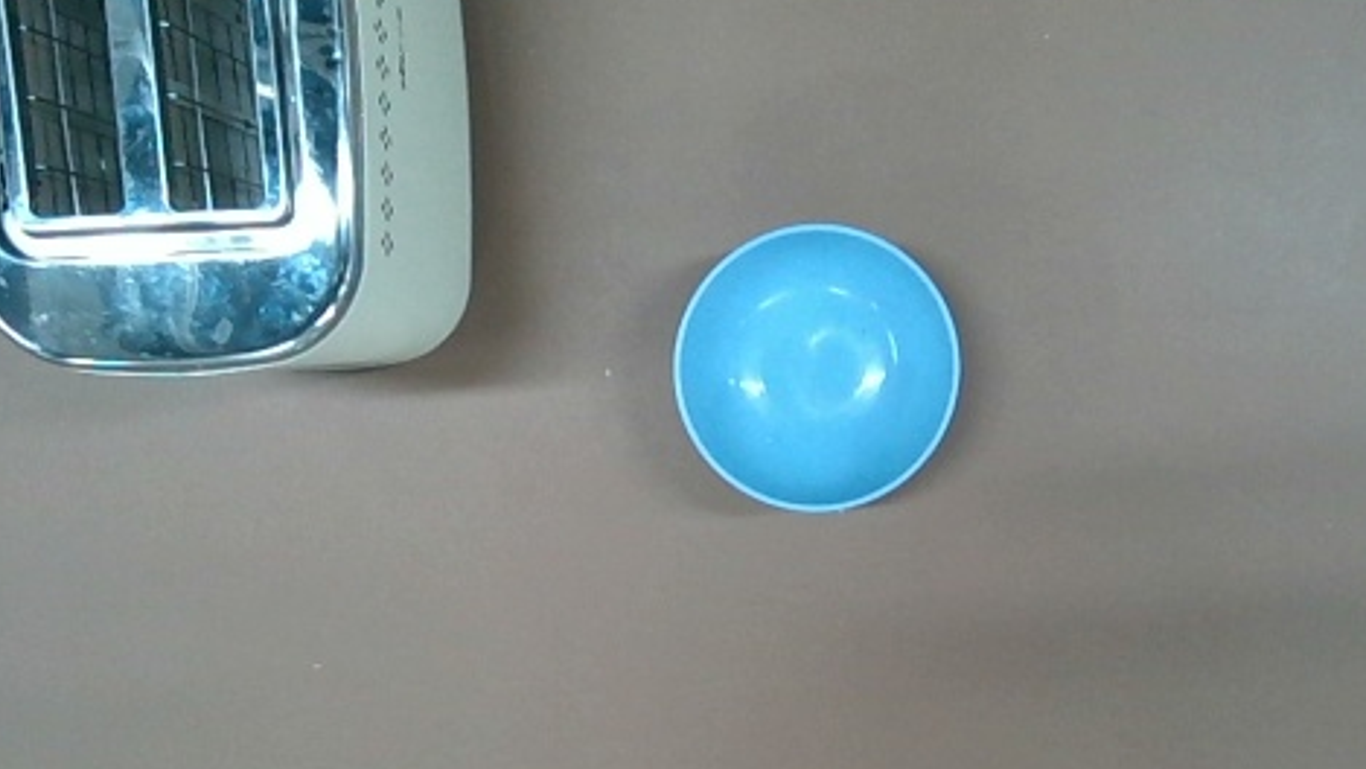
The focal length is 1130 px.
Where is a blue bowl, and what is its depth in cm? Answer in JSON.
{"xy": [819, 342], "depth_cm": 56.5}
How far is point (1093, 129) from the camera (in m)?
0.56
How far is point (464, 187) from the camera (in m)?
0.54
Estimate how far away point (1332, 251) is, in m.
0.57
